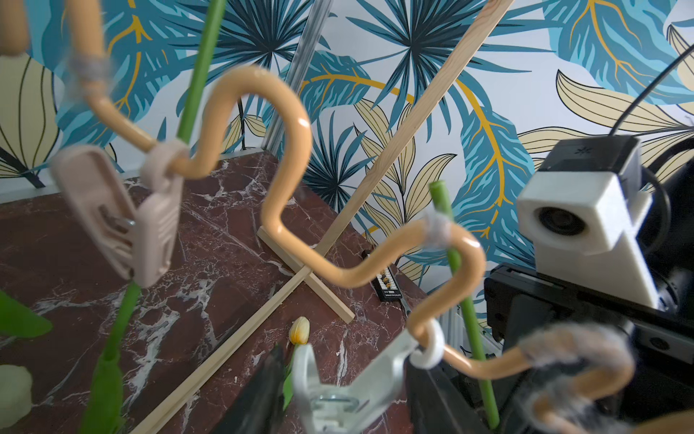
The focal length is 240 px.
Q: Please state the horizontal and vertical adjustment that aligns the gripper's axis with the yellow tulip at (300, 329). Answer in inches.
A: It's 3.1 in left and 10.4 in down.
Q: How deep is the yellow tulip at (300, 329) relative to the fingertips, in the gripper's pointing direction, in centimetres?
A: 22.9 cm.
